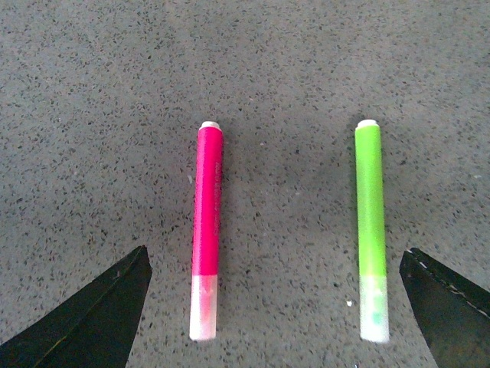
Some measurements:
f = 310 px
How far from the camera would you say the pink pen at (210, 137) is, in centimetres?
19cm

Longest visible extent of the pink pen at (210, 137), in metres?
0.13m

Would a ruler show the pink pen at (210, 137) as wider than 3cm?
No

